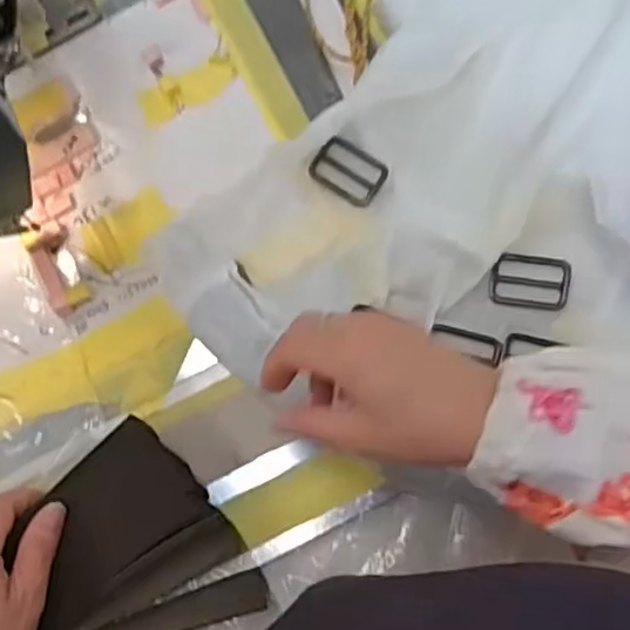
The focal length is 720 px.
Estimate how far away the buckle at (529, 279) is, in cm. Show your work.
Edge pixels: (488, 284), (570, 284)
True size ≈ 4.8 cm
Size in pixels = 570 - 488 = 82 px
Depth = focal length × true size / size in pixels = 720 × 4.8 / 82 = 42.1 cm
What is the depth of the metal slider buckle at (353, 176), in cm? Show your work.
Edge pixels: (315, 152), (379, 193)
True size ≈ 4.6 cm
Size in pixels = √((379 - 315)² + (193 - 152)²) = 76 px
Depth = focal length × true size / size in pixels = 720 × 4.6 / 76 = 43.6 cm
